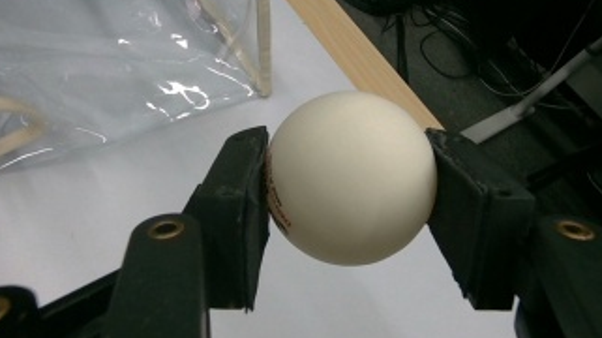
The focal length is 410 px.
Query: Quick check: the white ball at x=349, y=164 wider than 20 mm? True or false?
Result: true
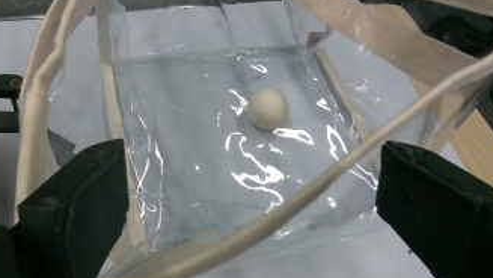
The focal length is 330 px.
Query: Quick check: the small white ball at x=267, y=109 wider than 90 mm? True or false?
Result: false
